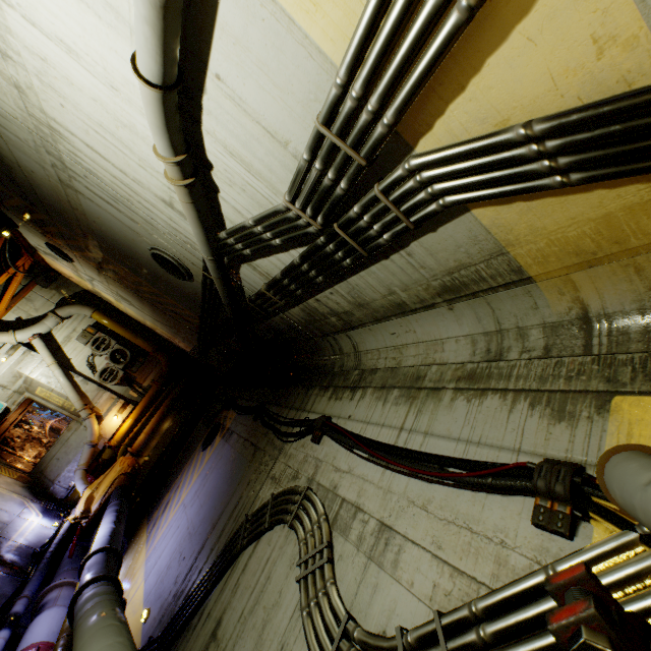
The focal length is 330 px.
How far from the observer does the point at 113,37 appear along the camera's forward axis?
241cm

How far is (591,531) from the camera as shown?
1.67 meters

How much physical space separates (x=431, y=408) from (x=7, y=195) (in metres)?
10.2

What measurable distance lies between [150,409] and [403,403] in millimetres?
14104

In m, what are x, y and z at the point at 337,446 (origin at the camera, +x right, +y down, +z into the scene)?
(0.14, 1.47, 3.98)

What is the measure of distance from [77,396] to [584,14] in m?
16.6

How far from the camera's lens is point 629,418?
6.01 feet

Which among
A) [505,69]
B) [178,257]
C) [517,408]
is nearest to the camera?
[505,69]

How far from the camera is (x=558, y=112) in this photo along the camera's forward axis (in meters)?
1.50

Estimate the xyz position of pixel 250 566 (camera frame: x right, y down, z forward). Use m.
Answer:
(-0.90, 2.89, 3.90)

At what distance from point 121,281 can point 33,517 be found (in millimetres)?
8274

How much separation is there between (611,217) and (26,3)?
14.5 feet

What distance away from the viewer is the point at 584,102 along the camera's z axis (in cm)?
148

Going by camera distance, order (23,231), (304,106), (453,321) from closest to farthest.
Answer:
(304,106) < (453,321) < (23,231)

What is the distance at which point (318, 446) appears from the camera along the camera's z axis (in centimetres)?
432

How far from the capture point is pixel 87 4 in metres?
2.28

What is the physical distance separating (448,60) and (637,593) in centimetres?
255

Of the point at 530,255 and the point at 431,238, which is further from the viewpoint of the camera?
the point at 431,238

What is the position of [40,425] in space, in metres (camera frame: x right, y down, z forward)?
(-16.52, 5.80, 18.84)

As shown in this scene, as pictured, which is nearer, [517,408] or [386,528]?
[517,408]

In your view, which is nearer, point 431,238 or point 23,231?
point 431,238

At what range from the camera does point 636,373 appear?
1.94m

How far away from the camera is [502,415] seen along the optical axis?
97.0 inches
